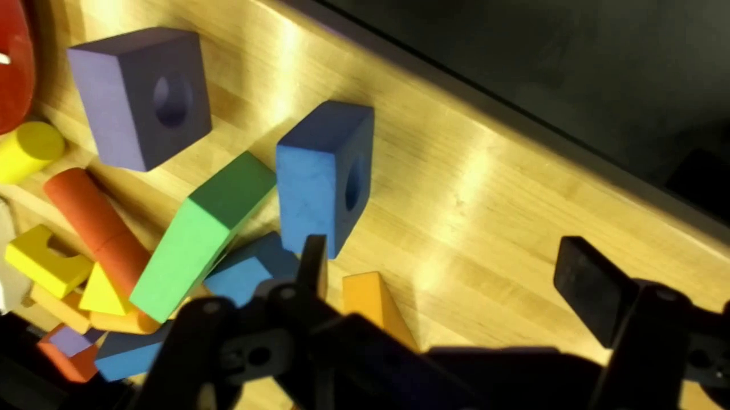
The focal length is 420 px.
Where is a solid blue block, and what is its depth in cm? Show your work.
Location: (128, 352)
Edge pixels: (132, 334), (139, 373)
Apparent size = √((139 - 132)² + (373 - 334)²) = 40 px
Real size ≈ 4.4 cm
Distance = focal length · real size / apparent size = 420 · 4.4 / 40 = 46.2 cm
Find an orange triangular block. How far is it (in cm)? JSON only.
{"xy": [366, 294], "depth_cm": 35.7}
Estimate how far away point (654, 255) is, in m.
0.278
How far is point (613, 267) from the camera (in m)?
0.131
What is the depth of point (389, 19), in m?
1.226
